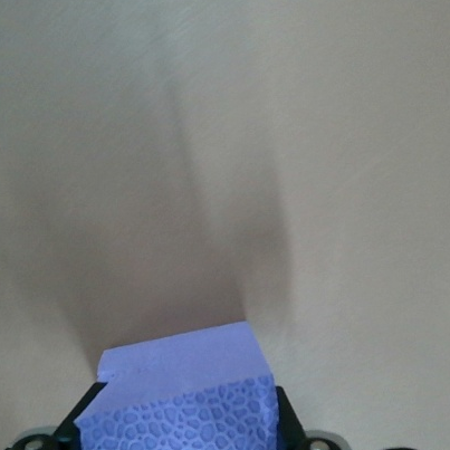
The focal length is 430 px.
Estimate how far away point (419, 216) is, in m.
0.180
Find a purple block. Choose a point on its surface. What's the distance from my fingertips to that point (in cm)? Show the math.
Where the fingertips would meet: at (187, 420), depth ≈ 16.4 cm
Purple block: at (184, 431), depth ≈ 12.0 cm
Ahead = object depth - fingertip depth = 12.0 - 16.4 = -4.4 cm
Right of the fingertips ≈ 0.2 cm
Down from the fingertips ≈ -1.4 cm
Distance = √(ahead² + right² + down²) = √((-4.4)² + 0.2² + (-1.4)²) = 4.6 cm
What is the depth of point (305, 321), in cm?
18.3
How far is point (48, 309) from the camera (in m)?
0.173
